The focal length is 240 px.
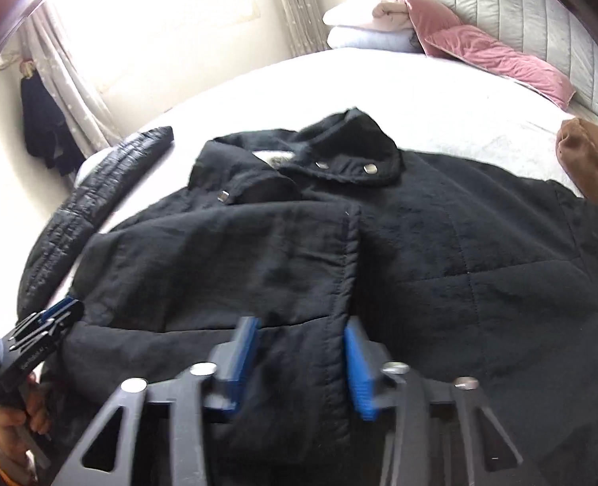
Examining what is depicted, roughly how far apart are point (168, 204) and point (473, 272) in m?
0.315

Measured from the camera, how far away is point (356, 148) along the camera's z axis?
0.743ft

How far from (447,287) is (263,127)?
15.93 inches

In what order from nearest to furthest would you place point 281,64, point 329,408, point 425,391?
point 425,391, point 329,408, point 281,64

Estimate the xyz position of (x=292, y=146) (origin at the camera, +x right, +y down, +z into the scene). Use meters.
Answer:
(-0.007, -0.109, 0.263)

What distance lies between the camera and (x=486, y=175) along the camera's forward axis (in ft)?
0.600

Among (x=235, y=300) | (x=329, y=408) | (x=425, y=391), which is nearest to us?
(x=425, y=391)

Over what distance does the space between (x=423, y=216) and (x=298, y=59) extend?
123.3 centimetres

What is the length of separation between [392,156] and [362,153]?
31 mm

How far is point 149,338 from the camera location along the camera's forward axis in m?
0.139

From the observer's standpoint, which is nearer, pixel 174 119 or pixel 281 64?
pixel 174 119

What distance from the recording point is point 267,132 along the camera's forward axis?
0.953 feet

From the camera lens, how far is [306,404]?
95 mm

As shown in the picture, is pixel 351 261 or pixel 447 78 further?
pixel 447 78

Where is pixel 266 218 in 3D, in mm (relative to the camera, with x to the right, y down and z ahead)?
(-22, -16, 163)

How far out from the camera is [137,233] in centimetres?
19.1

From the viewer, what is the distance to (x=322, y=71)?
68.2cm

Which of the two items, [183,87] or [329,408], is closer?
[329,408]

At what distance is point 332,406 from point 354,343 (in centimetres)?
3.3

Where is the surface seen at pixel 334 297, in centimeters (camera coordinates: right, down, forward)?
(1.9, 2.8, 12.5)

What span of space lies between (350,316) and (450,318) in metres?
0.067

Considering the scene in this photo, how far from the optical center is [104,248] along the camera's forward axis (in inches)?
7.93

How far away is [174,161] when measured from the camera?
1.406 ft
